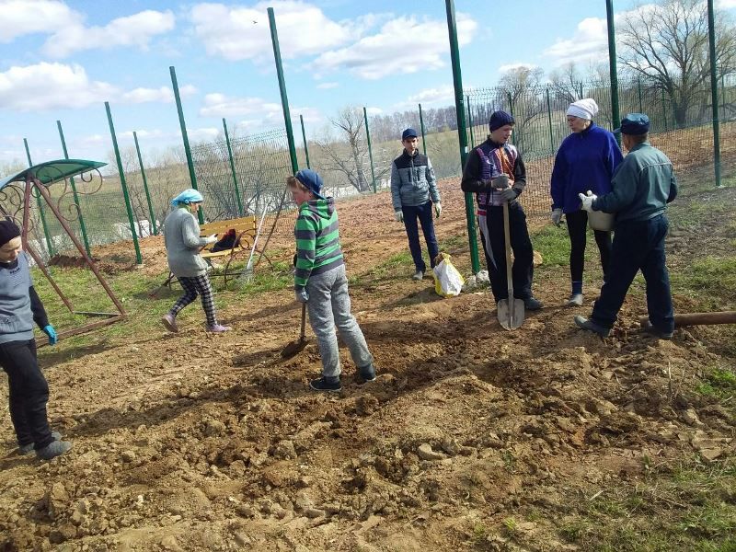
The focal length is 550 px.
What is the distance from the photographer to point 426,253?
8555 mm

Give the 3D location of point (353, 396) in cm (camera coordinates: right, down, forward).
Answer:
(-11, 89, 407)

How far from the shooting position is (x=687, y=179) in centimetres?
1103

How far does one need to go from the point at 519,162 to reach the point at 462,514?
335 centimetres

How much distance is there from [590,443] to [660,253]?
5.61ft

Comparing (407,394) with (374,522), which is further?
(407,394)

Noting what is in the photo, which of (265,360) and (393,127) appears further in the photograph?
(393,127)

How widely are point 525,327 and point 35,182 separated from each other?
5.92 metres

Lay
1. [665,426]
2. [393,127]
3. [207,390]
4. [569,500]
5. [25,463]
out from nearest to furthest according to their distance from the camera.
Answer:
1. [569,500]
2. [665,426]
3. [25,463]
4. [207,390]
5. [393,127]

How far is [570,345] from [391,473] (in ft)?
6.47

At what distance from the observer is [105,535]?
2848mm

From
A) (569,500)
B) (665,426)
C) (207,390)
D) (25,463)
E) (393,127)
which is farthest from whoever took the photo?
(393,127)

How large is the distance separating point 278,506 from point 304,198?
2.02 m

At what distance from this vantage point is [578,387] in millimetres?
3680

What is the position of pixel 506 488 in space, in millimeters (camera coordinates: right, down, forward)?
(700, 1072, 2789)

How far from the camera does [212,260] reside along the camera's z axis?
960 centimetres

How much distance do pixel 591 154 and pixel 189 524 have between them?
4068 mm

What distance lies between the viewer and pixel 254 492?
309 centimetres

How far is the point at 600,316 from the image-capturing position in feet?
14.1

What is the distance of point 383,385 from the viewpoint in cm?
419

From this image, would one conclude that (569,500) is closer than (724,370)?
Yes

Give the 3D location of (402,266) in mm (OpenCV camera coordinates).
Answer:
(501, -140, 8008)

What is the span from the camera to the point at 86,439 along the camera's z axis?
159 inches
